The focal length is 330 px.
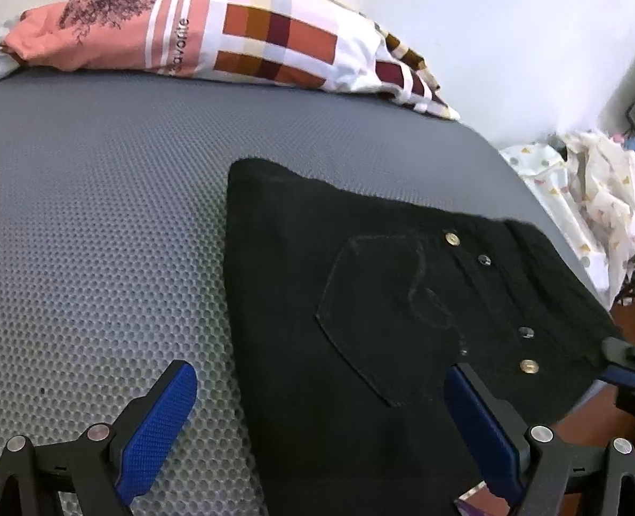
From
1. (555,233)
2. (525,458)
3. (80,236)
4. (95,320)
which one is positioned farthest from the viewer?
(555,233)

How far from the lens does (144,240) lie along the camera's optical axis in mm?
204

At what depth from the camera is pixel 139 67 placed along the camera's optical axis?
34.0 cm

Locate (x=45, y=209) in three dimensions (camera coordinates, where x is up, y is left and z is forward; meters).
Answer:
(0.039, 0.207, 0.184)

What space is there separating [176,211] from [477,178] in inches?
17.32

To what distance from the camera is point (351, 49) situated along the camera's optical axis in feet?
1.41

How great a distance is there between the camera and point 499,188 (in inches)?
18.79

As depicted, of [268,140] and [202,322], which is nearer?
[202,322]

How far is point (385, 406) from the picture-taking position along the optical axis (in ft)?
0.48

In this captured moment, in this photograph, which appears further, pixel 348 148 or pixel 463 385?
pixel 348 148

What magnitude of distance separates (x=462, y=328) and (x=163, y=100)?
38.2 centimetres

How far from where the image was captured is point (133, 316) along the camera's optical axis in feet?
0.55

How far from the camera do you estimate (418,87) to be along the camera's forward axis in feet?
1.72

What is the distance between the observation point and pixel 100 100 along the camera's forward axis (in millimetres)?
291

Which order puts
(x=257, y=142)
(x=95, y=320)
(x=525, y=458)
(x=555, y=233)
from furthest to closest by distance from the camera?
(x=555, y=233) > (x=257, y=142) > (x=95, y=320) > (x=525, y=458)

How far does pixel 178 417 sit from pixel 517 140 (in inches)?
43.61

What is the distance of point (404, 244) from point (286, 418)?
0.14m

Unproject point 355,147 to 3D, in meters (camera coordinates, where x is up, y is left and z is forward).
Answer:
(0.135, -0.047, 0.382)

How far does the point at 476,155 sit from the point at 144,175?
543 millimetres

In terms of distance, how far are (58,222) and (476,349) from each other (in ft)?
1.00

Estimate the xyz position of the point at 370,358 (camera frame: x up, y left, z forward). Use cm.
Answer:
(-5.2, -2.8, 16.4)

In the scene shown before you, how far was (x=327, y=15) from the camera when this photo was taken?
394 mm
